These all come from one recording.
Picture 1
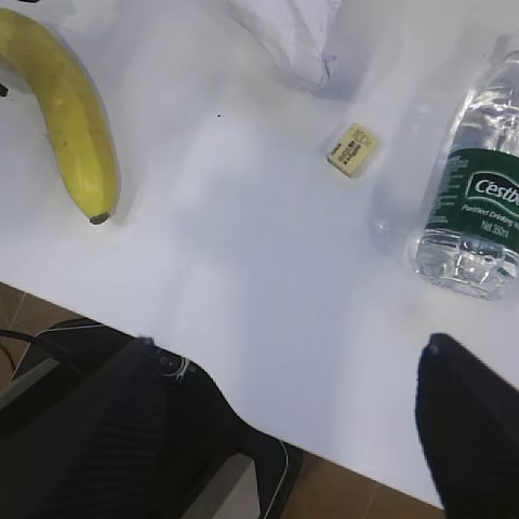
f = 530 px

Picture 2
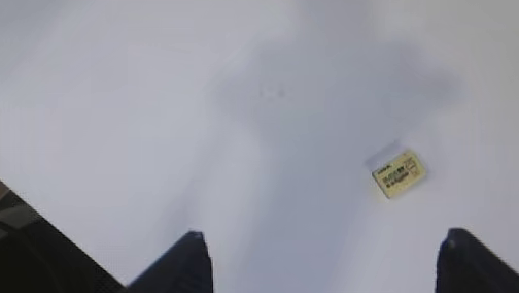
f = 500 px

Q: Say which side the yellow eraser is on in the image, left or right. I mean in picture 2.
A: right
